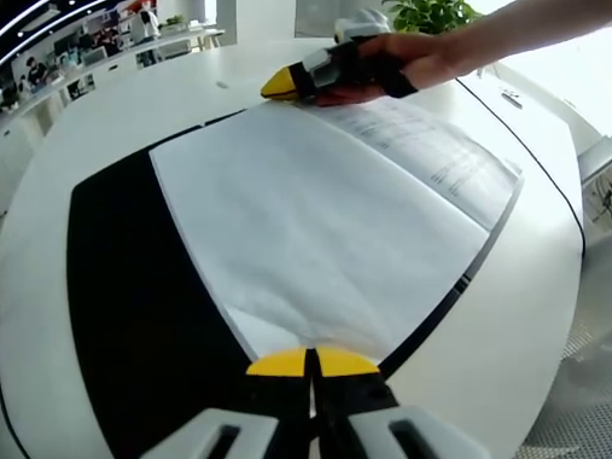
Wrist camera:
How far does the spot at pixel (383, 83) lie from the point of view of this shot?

25.4 cm

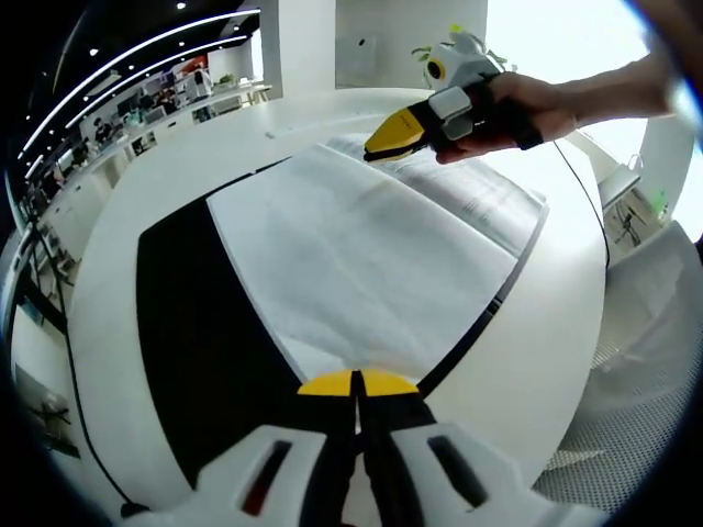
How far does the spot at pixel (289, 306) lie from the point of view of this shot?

14.8 cm

